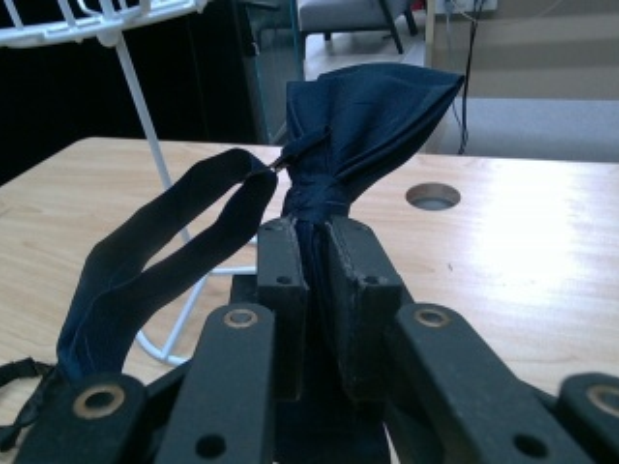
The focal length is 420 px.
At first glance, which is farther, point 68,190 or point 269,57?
point 269,57

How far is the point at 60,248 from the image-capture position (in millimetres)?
403

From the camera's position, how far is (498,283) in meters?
0.309

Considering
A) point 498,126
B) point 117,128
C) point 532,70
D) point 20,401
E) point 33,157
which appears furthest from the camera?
point 498,126

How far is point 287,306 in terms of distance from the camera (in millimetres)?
75

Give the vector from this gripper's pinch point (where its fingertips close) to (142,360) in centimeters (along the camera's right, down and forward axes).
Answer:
(-11.6, 8.3, 17.0)

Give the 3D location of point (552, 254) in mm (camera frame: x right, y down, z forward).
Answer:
(181, 17, 328)

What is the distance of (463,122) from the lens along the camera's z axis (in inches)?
57.36

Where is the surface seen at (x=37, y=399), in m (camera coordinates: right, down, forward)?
(-0.169, 0.105, 0.248)

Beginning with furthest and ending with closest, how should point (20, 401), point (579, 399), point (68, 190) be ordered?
point (68, 190)
point (20, 401)
point (579, 399)

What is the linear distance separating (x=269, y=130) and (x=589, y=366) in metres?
1.565

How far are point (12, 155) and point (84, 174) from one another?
809mm

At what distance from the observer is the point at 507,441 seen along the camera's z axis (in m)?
0.047

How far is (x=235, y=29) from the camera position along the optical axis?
4.452 feet

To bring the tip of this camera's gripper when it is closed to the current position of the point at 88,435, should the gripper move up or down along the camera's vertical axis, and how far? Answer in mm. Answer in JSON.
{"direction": "down", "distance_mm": 18}

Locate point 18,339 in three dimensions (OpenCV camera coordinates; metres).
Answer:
(-0.227, 0.084, 0.310)

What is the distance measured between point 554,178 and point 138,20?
1.240 ft

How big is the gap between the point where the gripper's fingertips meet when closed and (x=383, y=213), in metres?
0.289

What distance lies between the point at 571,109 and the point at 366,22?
1597 mm

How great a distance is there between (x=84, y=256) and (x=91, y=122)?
1.225m

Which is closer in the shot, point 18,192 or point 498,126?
point 18,192

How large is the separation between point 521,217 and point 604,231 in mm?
58

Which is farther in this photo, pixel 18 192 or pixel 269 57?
pixel 269 57

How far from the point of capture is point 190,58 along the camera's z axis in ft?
4.274

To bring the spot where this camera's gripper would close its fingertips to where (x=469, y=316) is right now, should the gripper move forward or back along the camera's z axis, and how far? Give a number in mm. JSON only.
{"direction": "forward", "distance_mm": 176}

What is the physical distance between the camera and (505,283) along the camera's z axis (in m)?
0.309

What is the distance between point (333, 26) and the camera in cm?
302.0
